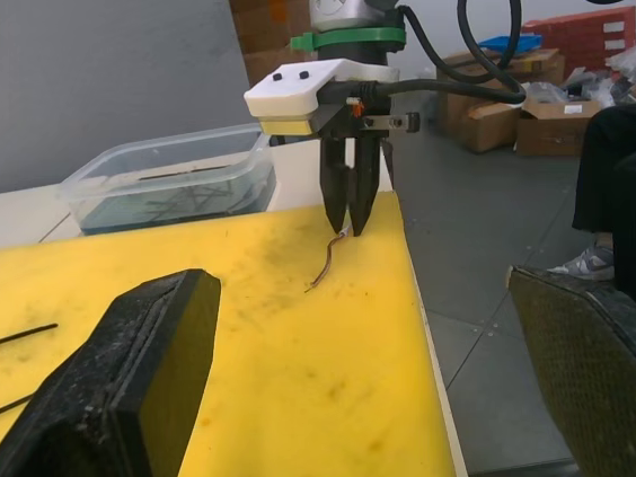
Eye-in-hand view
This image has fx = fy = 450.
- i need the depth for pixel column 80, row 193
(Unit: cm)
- 41.8 centimeters
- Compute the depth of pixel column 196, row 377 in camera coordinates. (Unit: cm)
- 8.0 centimeters
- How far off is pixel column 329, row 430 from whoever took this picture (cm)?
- 19.6 centimeters
